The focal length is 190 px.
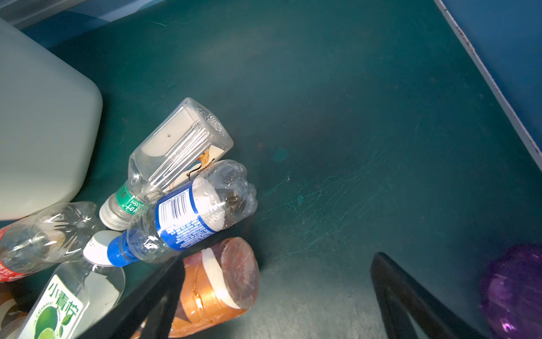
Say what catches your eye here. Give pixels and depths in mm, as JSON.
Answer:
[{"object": "brown bottle", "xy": [216, 282], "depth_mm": 145}]

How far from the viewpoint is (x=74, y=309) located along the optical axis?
184 millimetres

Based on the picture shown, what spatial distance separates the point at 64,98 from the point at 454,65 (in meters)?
0.47

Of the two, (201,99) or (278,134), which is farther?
(201,99)

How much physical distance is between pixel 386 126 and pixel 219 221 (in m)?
0.20

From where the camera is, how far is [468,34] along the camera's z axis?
0.23 metres

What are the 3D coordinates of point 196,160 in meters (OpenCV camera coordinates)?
(-0.079, 0.005, 0.194)

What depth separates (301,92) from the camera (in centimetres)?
24.2

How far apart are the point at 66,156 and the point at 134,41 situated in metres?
0.20

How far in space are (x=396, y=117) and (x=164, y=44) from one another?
0.35m

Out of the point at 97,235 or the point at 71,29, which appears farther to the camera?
the point at 71,29

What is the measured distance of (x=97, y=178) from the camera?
0.877ft

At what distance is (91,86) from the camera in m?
0.27

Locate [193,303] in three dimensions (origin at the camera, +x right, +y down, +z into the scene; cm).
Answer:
(-6.2, 10.8, 14.8)

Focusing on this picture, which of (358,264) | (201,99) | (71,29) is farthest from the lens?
(71,29)

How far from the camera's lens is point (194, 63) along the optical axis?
28.7 cm

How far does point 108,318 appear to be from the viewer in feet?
0.21

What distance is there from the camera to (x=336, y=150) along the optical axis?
216 millimetres
